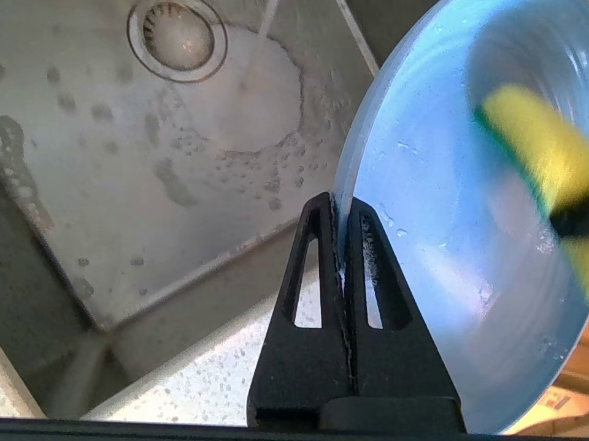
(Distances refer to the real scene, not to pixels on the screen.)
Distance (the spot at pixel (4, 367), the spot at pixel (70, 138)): 0.275 m
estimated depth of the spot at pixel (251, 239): 0.481 m
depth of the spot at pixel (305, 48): 0.525 m
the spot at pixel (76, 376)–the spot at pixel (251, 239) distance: 0.243 m
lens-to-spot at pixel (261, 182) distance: 0.490 m
